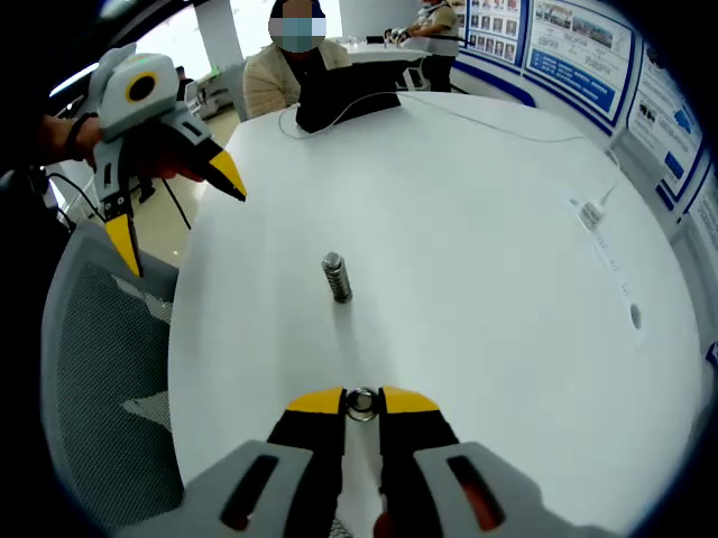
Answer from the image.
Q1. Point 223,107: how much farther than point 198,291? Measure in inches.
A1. Approx. 99.4 inches

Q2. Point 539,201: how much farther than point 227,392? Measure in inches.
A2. Approx. 3.7 inches

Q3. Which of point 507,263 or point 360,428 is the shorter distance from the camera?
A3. Point 360,428

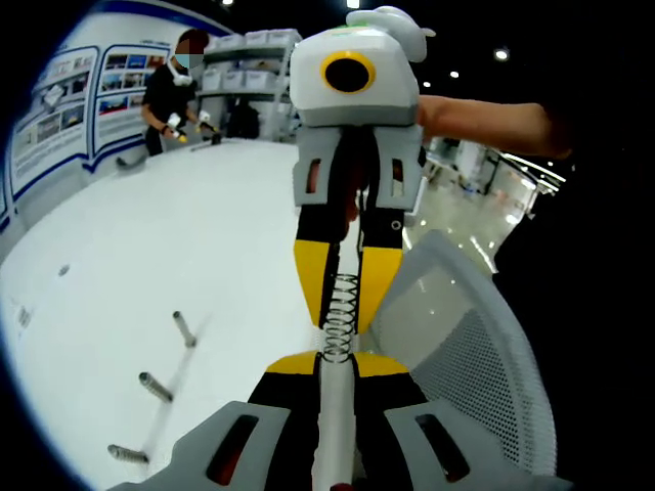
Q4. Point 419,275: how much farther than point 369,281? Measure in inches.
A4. Approx. 7.0 inches

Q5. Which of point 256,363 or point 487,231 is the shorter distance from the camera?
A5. Point 256,363

